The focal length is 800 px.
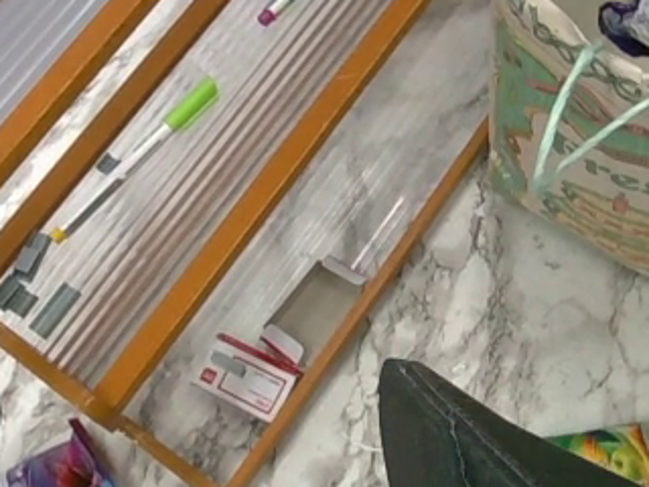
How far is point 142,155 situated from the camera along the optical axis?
1.588ft

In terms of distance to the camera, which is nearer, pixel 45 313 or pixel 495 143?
pixel 45 313

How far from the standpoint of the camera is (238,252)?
44.9cm

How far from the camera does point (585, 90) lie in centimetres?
37.9

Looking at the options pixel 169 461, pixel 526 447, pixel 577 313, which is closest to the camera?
pixel 526 447

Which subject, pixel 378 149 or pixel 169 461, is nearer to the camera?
pixel 169 461

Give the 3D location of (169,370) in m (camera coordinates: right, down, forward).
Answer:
(-0.117, 0.096, 0.589)

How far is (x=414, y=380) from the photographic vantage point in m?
0.131

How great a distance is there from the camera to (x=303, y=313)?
581mm

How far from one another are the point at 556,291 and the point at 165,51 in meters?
0.312

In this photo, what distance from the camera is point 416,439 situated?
12.4cm

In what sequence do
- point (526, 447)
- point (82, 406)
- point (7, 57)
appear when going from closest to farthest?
point (526, 447), point (7, 57), point (82, 406)

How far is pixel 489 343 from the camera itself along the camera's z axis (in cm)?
56.1

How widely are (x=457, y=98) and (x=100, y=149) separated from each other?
30.1 centimetres

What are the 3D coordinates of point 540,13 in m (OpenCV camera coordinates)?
(0.093, -0.101, 0.367)

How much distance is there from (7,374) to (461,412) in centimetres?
57.4

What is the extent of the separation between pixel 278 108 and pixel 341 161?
16.4cm

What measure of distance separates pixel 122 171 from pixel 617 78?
0.917ft

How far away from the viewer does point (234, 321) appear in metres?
0.598

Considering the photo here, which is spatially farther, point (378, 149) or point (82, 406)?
point (378, 149)

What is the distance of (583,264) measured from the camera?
0.576 m

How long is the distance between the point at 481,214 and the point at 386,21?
6.91 inches

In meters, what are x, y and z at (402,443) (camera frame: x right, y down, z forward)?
(0.013, 0.033, 0.133)
